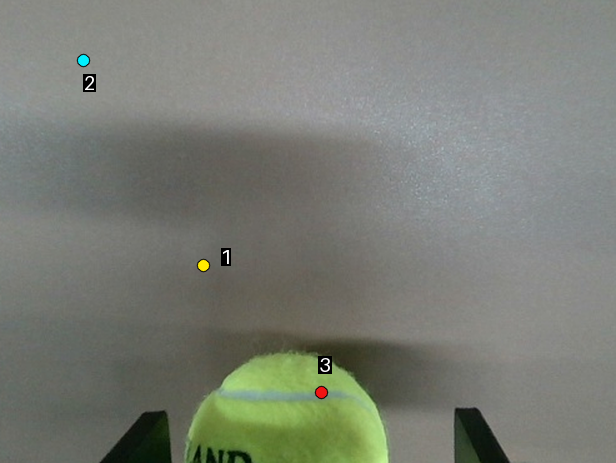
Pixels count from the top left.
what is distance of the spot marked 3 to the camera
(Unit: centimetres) 14 cm
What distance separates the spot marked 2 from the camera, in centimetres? 17 cm
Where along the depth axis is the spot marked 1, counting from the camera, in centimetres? 18 cm
